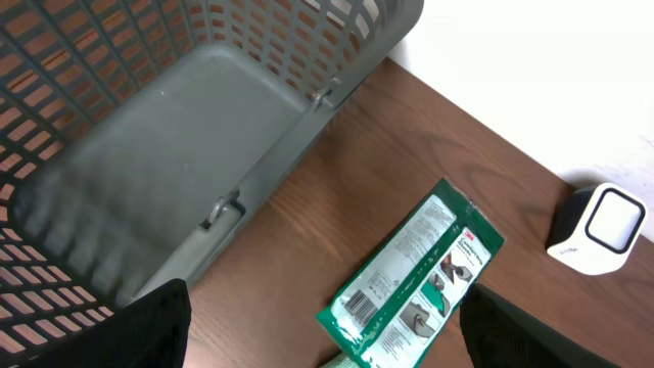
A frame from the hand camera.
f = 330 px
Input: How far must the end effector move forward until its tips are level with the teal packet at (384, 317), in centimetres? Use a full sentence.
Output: Ignoring sideways offset, the teal packet at (384, 317) is ahead of the fingertips along the approach axis by 23.5 cm.
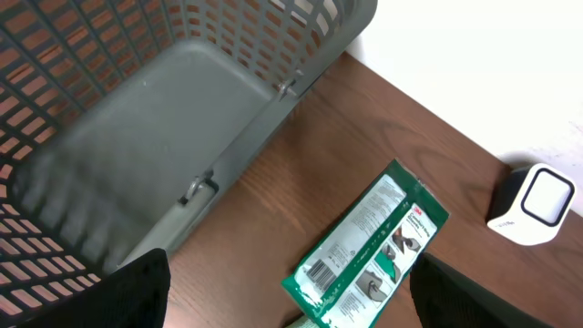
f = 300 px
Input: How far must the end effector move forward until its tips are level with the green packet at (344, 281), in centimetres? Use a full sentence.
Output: Ignoring sideways offset, the green packet at (344, 281) is ahead of the fingertips along the approach axis by 23.7 cm.
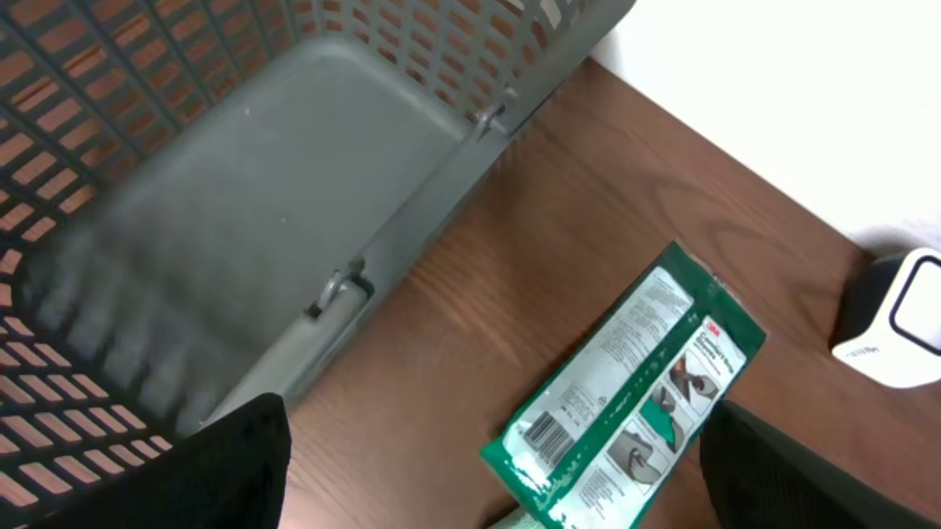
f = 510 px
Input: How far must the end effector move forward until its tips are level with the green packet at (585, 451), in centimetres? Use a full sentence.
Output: Ignoring sideways offset, the green packet at (585, 451) is ahead of the fingertips along the approach axis by 23.5 cm.
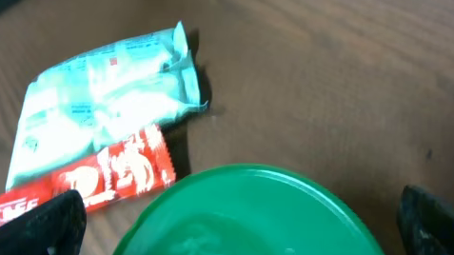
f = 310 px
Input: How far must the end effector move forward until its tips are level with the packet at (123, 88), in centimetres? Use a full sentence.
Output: Ignoring sideways offset, the packet at (123, 88) is ahead of the fingertips along the approach axis by 10.4 cm.
